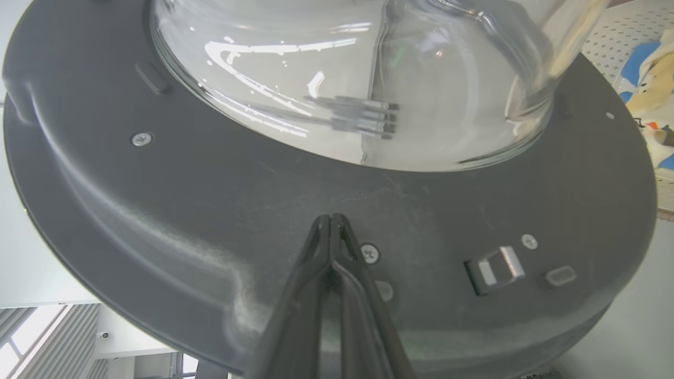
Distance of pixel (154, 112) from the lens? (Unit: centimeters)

13.3 centimeters.

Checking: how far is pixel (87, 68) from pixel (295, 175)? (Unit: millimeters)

127 millimeters.

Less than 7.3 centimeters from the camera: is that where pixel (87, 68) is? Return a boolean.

False

